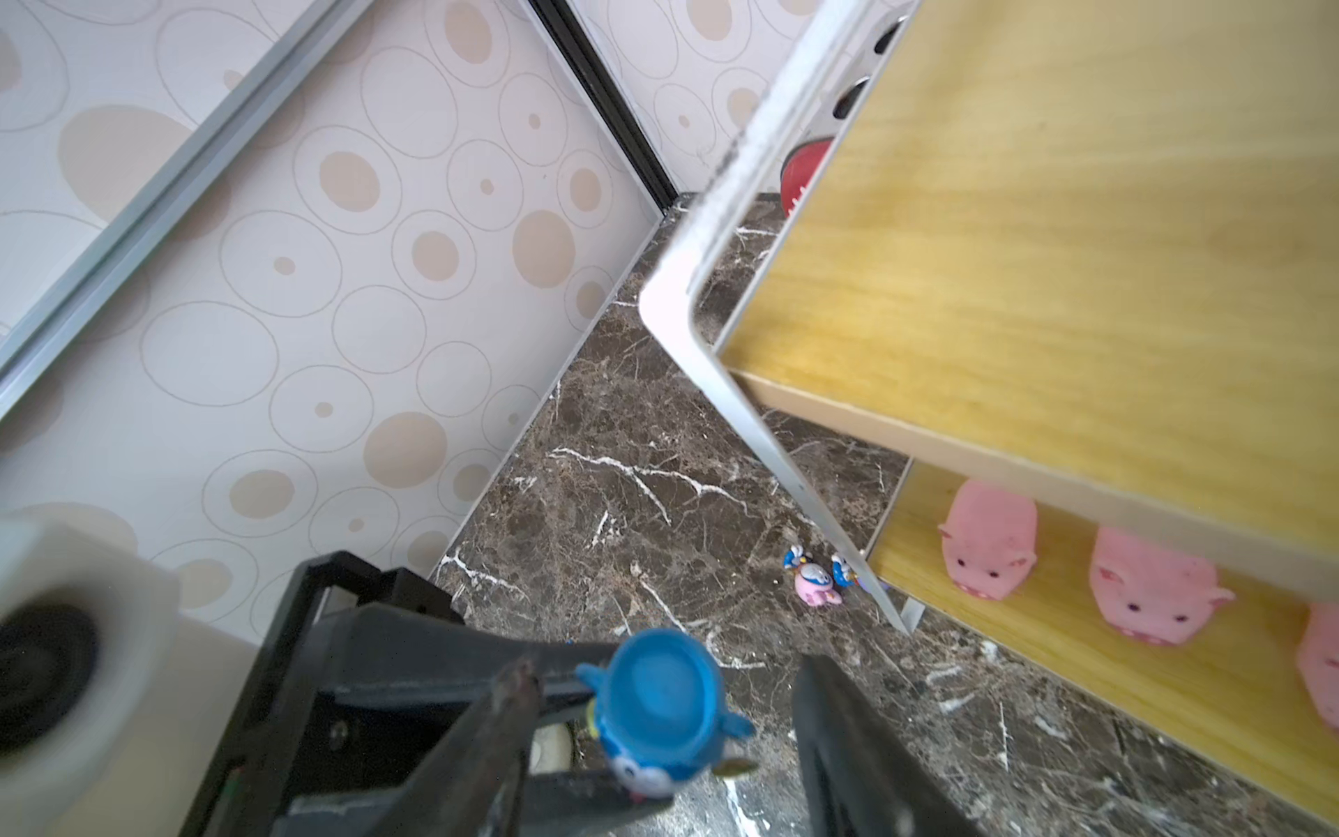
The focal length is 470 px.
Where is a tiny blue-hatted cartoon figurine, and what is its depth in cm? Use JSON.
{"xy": [664, 713], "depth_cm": 9.2}
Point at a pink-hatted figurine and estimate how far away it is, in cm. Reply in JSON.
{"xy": [814, 587], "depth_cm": 36.4}
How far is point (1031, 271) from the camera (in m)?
0.073
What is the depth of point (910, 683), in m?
0.329
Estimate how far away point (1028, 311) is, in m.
0.070
